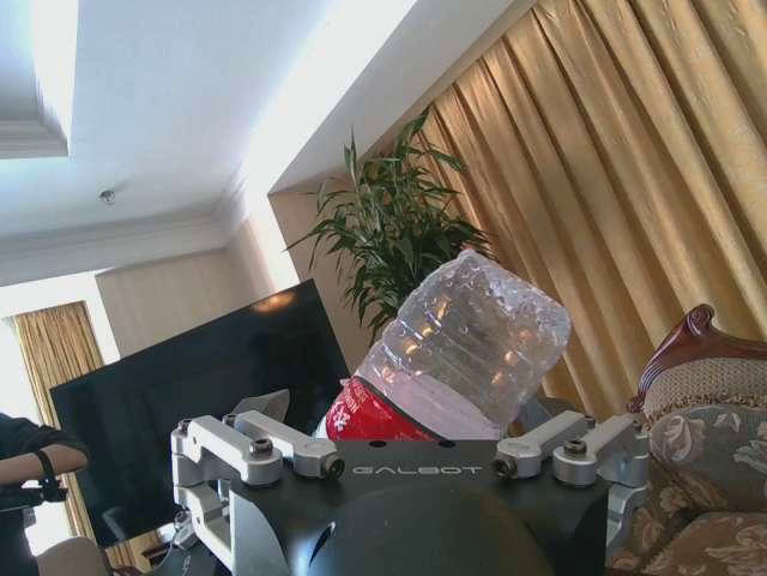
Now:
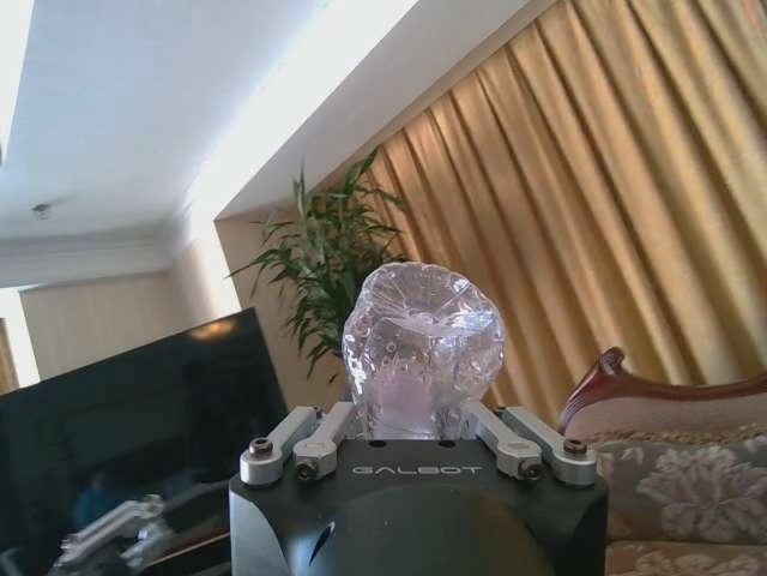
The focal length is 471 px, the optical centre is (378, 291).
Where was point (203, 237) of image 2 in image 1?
[258, 211]
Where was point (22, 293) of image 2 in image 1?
[97, 276]
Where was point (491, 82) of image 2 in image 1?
[550, 19]
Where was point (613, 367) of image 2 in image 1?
[699, 326]
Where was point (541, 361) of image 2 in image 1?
[613, 321]
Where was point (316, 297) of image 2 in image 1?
[375, 265]
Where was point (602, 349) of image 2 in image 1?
[685, 307]
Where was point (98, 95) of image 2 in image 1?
[148, 77]
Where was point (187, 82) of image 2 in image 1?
[231, 54]
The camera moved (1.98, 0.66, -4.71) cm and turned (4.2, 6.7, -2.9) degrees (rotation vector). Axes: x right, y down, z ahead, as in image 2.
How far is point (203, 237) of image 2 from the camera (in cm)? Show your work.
Same point in image 1: (258, 211)
Lens distortion: small
With the camera's turn undone = (258, 211) rotated by (-4.2, -6.7, 2.9) degrees = (202, 236)
Parallax in x = 202 - 203 = -1 px, too small to triangulate
Depth by eye ≈ 294.0 cm
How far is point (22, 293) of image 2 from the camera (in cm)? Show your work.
Same point in image 1: (97, 276)
Lens distortion: small
With the camera's turn undone = (97, 276) rotated by (-4.2, -6.7, 2.9) degrees = (17, 294)
Parallax in x = 17 - 22 = -5 px, too small to triangulate
Depth by eye ≈ 275.2 cm
